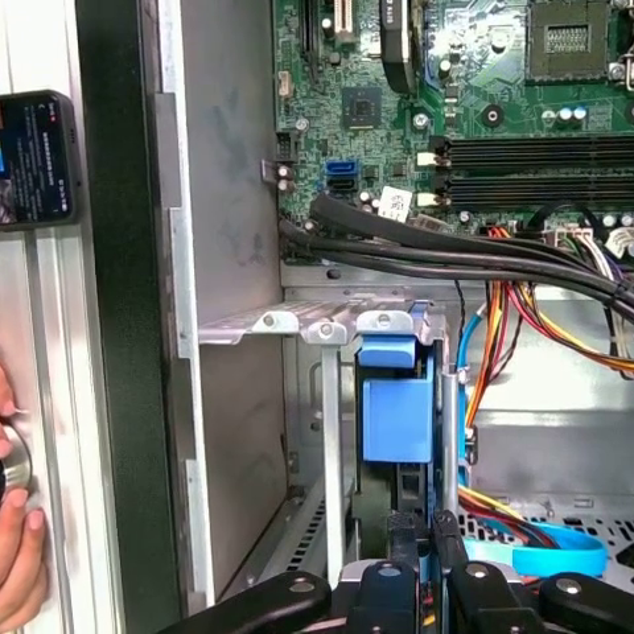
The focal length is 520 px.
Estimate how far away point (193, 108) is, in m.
0.206
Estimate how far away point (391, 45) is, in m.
0.218
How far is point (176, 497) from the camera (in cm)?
15.8
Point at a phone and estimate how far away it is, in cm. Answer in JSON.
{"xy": [23, 141], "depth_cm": 31.5}
